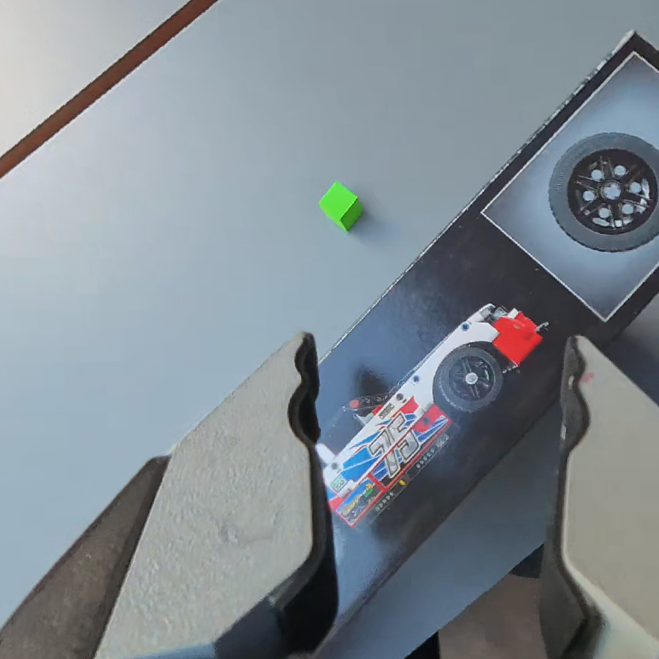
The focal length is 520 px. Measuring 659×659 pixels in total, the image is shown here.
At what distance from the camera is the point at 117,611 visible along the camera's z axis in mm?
70

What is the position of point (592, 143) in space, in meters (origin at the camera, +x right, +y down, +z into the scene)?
(0.092, -0.064, 0.174)

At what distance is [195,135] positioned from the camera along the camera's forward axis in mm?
551

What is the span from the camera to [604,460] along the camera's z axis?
0.079 metres

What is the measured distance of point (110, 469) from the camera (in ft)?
1.639

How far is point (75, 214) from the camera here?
0.569m

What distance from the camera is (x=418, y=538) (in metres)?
0.164

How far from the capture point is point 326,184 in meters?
0.501

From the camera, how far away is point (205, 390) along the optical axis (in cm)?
49.1

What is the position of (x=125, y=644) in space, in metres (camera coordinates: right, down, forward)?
(-0.023, 0.038, 0.066)

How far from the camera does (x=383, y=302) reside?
447 mm
